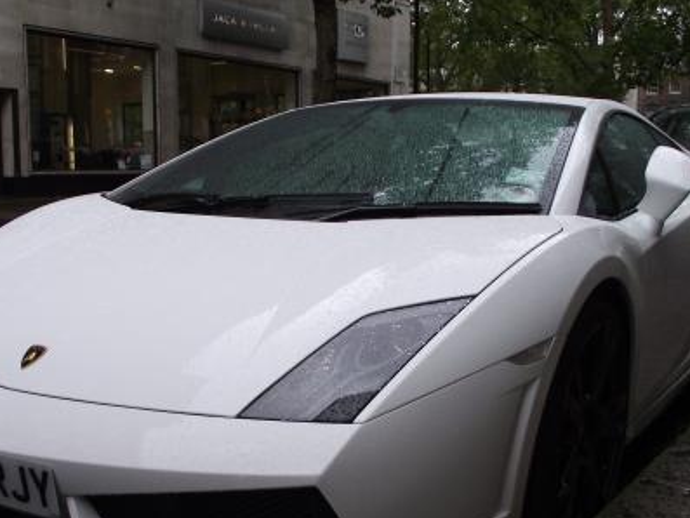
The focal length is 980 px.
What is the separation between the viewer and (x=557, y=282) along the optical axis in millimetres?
2234

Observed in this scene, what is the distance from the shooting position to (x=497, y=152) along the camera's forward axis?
2931mm

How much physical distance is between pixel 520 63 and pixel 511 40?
605 centimetres

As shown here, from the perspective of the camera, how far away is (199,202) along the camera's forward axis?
9.73 feet

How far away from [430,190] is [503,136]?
39 centimetres

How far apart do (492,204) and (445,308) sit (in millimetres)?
701

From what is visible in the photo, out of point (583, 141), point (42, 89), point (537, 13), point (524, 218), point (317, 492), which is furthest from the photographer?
point (537, 13)

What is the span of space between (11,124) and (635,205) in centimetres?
1773

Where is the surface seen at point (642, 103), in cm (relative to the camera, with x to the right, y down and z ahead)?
(2096, -1094, 6974)

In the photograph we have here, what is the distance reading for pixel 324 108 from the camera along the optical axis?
11.9ft

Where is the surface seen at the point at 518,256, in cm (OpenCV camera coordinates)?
(39, -1, 221)

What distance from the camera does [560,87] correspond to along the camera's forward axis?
1889 inches

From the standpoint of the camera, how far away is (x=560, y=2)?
2925cm

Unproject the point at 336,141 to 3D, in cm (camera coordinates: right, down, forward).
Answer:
(-3, -38, 322)

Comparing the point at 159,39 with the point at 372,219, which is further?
the point at 159,39

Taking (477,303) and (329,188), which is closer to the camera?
(477,303)

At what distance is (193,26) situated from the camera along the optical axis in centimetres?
2288

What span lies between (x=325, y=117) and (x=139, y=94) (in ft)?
63.5

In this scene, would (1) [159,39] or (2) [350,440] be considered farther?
(1) [159,39]

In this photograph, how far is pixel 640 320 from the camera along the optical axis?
278cm

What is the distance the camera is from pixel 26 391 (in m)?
1.98

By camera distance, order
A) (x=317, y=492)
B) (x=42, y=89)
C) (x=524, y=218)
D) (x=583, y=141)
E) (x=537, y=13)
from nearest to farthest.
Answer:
(x=317, y=492)
(x=524, y=218)
(x=583, y=141)
(x=42, y=89)
(x=537, y=13)

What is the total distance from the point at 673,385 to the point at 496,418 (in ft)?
5.22
